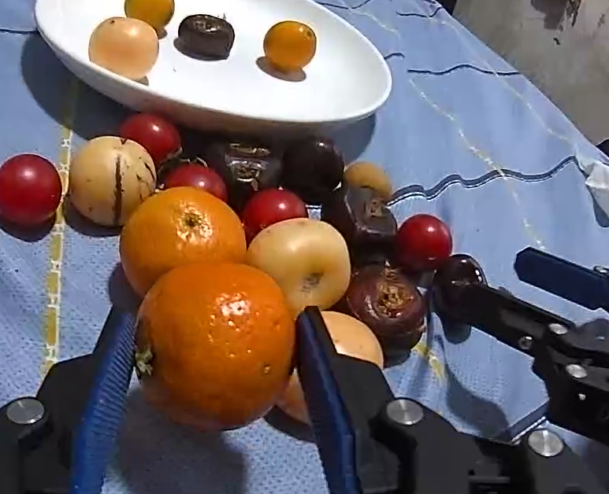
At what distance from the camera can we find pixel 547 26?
57.15 inches

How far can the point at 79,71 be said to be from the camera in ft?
0.727

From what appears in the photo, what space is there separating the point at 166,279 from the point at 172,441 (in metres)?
0.067

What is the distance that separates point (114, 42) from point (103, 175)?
103 mm

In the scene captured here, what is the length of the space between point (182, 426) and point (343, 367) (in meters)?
0.083

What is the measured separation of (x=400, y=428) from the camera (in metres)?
0.077

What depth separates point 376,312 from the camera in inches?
7.71

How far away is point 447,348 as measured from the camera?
8.63 inches

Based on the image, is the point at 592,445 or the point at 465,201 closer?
the point at 592,445

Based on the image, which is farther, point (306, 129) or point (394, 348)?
point (306, 129)

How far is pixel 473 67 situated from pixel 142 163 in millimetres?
442

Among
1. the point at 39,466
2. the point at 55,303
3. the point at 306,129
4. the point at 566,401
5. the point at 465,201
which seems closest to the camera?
the point at 39,466

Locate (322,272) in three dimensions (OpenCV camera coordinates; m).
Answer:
(0.007, 0.010, 0.187)

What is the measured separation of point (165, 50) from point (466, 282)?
245 millimetres

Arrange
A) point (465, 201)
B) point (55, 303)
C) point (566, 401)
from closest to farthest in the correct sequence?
1. point (566, 401)
2. point (55, 303)
3. point (465, 201)

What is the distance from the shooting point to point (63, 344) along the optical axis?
0.155 metres

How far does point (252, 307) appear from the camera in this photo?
0.369ft

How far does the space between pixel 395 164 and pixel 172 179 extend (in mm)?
162

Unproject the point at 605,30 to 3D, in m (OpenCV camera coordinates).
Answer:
(1.033, -0.659, 1.257)

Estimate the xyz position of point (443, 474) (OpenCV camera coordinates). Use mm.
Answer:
(23, 35, 67)

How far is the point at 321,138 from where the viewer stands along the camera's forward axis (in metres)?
0.258

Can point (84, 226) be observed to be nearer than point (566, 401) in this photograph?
No

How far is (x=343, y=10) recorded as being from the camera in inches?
20.74
